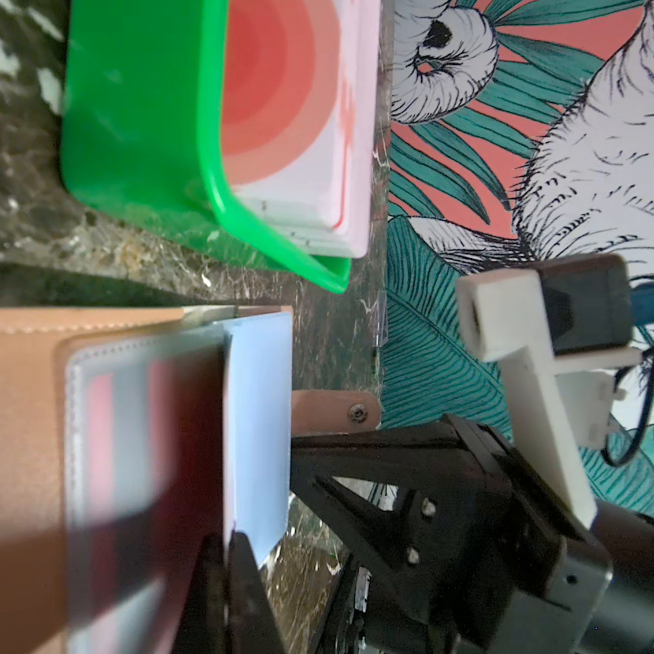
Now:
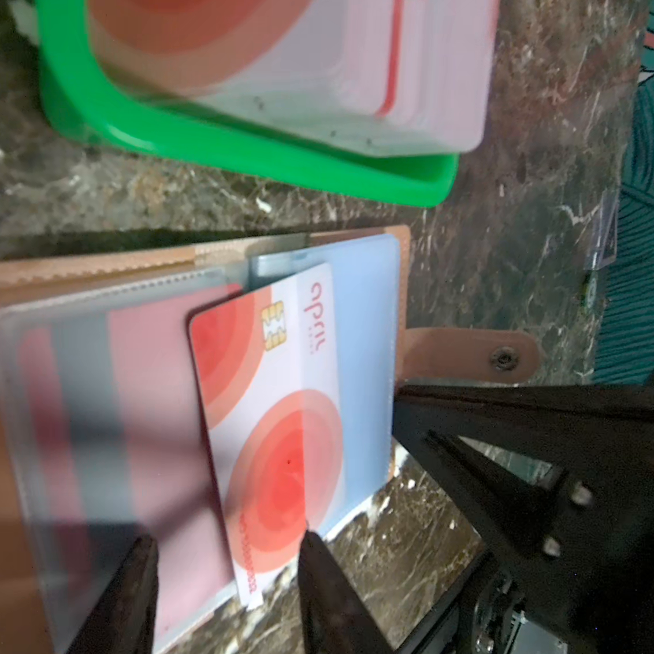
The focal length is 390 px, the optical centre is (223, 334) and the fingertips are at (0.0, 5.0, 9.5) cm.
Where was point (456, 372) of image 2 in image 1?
[325, 426]
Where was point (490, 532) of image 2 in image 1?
[366, 553]
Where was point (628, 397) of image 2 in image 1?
[438, 431]
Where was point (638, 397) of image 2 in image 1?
[443, 431]
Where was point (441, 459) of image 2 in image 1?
[325, 499]
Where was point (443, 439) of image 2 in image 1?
[325, 482]
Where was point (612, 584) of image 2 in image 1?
[451, 573]
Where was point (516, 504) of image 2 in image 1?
[380, 527]
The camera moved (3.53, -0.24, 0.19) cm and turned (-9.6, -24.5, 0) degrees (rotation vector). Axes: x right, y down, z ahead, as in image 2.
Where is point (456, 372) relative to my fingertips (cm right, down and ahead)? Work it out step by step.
Same point in image 1: (325, 426)
Lens distortion: small
Without the rotation = (325, 426) rotated by (9.6, 24.5, 0) degrees = (534, 372)
Disparity in x = 534 - 456 = 78 px
Pixels from centre = 534 - 223 = 311 px
Depth = (focal length * move right - pixels from centre * move ahead) / disparity = (390 * 3.53 - 311 * 0.19) / 78 = (1376.7 - 59.09) / 78 = 1317.61 / 78 = 16.9 cm
Right of the camera = (x - centre x) * depth / focal length = (456 - 223) * 16.9 / 390 = 10.1 cm
Down from the camera = (y - centre y) * depth / focal length = (372 - 334) * 16.9 / 390 = 1.6 cm
Offset = (right, down, depth) - fingertips = (10.1, 1.6, 16.9) - (0.0, 5.0, 9.5) = (10.1, -3.4, 7.4) cm
Between the fingers? no
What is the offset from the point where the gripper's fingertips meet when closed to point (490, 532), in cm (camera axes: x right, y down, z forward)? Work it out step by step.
Same point in image 1: (366, 553)
Lens distortion: small
Without the rotation = (366, 553) rotated by (9.6, 24.5, 0) degrees = (581, 523)
Disparity in x = 581 - 490 = 91 px
Pixels from centre = 581 - 223 = 358 px
Depth = (focal length * move right - pixels from centre * move ahead) / disparity = (390 * 3.53 - 358 * 0.19) / 91 = (1376.7 - 68.02) / 91 = 1308.68 / 91 = 14.4 cm
Right of the camera: about 9.9 cm
Down from the camera: about 6.9 cm
Offset = (right, down, depth) - fingertips = (9.9, 6.9, 14.4) - (0.0, 5.0, 9.5) = (9.9, 1.9, 4.9) cm
Between the fingers? no
